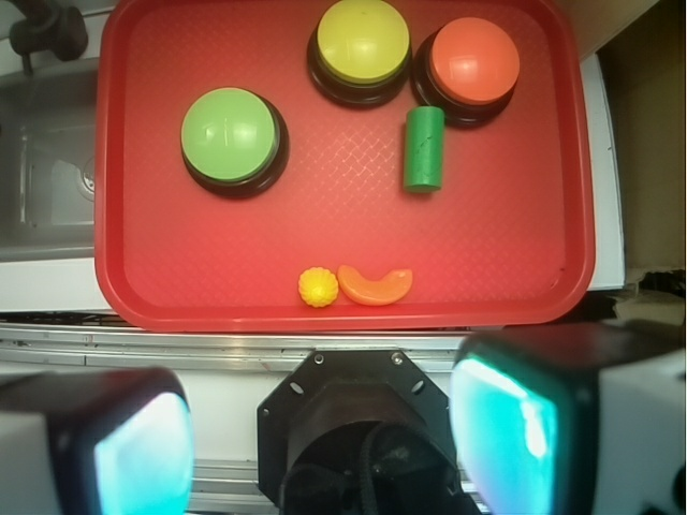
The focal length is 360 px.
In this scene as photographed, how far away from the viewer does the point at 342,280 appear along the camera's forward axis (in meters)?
0.279

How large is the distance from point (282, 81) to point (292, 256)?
149 millimetres

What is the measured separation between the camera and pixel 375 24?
26.0cm

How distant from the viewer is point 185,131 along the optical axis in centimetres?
25.4

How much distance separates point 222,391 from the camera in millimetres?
281

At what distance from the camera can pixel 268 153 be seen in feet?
0.852

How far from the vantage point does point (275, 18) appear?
0.970 feet

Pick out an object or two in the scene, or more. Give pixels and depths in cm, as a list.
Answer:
- yellow button [364, 41]: 26.0 cm
- yellow corn cob [319, 288]: 25.7 cm

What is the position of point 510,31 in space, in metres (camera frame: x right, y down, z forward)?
(0.166, -0.208, 0.300)

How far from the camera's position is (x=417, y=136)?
26.6cm

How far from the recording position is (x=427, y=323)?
0.275 meters

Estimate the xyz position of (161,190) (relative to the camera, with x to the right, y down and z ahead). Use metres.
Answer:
(-0.136, -0.060, 0.288)

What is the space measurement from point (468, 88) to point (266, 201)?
178 mm

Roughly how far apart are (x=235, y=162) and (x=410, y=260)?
0.512 ft

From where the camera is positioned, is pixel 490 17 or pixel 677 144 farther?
pixel 490 17

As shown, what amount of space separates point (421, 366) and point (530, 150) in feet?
0.675
